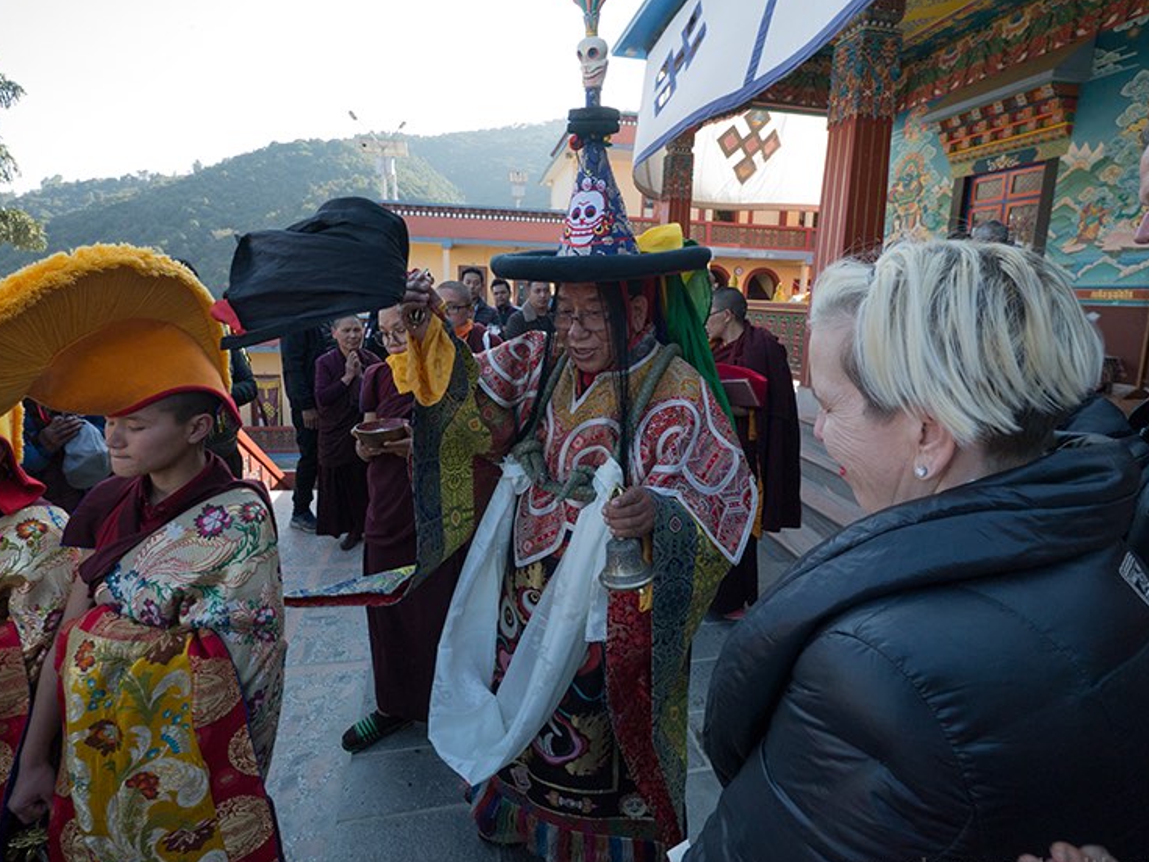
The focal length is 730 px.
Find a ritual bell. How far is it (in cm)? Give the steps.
Position in the image: (625, 564)
Edge pixels: (615, 491), (628, 589)
Span in pixels = √((628 − 615)² + (589 − 491)²) = 99 px
Physical span ≈ 21.0 cm
Depth = focal length × physical span / span in pixels = 730 × 21.0 / 99 = 154.8 cm
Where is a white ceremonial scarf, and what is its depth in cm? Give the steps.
Position in the image: (542, 642)
Edge pixels: (461, 773), (608, 461)
Span in pixels = √((608 − 461)² + (773 − 461)²) = 345 px
Physical span ≈ 83.3 cm
Depth = focal length × physical span / span in pixels = 730 × 83.3 / 345 = 176.3 cm
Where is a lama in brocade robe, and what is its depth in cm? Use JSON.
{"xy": [645, 656], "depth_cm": 169.2}
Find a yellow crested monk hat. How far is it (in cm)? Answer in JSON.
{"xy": [75, 339], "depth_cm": 136.5}
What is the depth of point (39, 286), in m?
1.243
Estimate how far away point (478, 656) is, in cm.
186.7
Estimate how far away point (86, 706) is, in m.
1.384
